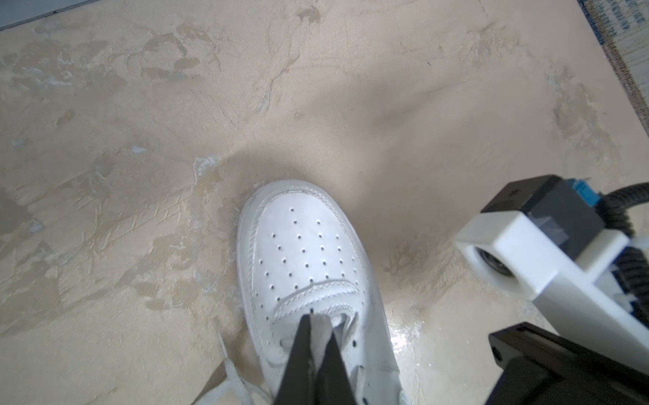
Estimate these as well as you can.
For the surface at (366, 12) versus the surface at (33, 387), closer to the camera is the surface at (33, 387).
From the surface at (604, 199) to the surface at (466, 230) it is 6.3 centimeters.
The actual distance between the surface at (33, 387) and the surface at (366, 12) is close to 37.6 centimeters.
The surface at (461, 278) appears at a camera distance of 25.1 centimeters.
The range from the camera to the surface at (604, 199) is 12.5 centimeters.
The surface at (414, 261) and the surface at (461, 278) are 5.4 centimeters apart.
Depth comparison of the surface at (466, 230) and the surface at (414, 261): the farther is the surface at (414, 261).
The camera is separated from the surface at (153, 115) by 18.4 centimeters.
